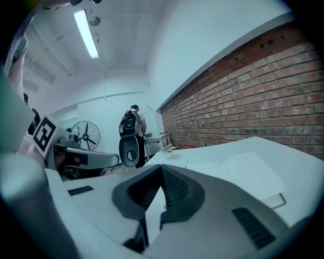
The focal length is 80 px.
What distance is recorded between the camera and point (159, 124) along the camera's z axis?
231.6cm

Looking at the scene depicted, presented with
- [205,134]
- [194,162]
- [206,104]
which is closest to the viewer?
[194,162]

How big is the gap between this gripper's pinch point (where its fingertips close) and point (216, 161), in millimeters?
332

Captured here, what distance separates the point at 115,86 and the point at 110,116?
978mm

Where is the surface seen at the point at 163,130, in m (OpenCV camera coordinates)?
(0.039, 0.100, 2.326)

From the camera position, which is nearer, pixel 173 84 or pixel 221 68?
pixel 221 68

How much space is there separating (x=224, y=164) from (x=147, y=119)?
2193mm

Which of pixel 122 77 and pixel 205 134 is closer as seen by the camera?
pixel 205 134

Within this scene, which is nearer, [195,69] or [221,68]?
[221,68]

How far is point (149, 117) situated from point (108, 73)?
2074mm

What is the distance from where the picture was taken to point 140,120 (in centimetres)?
121.4

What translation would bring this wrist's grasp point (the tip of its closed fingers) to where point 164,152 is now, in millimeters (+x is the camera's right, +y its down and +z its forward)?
(21, 97, 337)

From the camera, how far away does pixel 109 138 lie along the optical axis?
1909 millimetres

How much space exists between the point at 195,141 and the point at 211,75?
2.849 ft

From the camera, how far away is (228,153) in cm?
30.7

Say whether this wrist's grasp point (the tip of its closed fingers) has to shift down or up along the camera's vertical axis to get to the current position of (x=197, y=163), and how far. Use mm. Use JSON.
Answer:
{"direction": "down", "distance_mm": 117}

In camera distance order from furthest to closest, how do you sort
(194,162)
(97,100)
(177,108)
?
(97,100) → (177,108) → (194,162)

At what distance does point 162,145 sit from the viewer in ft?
4.551

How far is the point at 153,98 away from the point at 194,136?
1675mm

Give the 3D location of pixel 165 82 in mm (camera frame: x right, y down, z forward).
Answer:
(71, -846, 1297)

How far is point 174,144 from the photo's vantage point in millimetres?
1765

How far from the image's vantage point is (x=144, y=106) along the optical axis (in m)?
2.291

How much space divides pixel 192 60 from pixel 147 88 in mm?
2010

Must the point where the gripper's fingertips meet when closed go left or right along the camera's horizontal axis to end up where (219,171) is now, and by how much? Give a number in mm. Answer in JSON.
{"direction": "right", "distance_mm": 222}

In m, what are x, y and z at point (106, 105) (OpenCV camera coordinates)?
(-1.636, -0.652, 1.915)

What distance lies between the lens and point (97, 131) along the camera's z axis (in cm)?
168.0

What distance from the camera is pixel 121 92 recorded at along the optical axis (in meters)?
2.064
